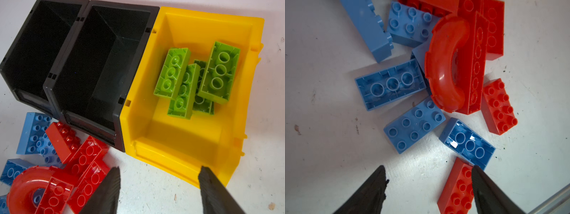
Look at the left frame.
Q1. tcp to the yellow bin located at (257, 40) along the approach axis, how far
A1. 10.7 centimetres forward.

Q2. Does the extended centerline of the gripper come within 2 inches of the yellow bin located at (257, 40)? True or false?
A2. False.

